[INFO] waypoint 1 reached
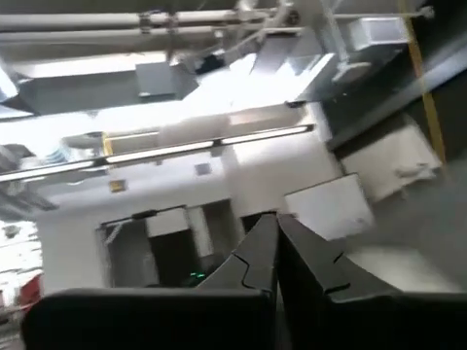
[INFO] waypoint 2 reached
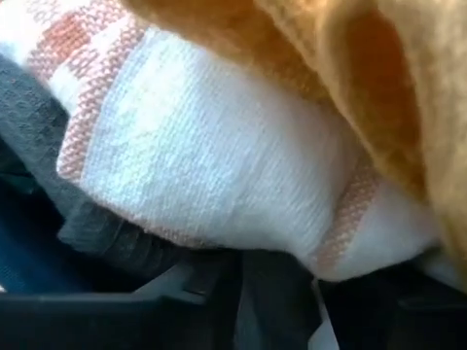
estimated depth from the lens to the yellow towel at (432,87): 5 centimetres
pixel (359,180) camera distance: 6 centimetres
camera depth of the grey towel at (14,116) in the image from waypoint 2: 10 centimetres
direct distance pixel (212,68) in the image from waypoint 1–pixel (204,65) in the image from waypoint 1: 9 centimetres
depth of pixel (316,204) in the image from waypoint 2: 6 centimetres
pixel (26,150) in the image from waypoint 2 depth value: 10 centimetres
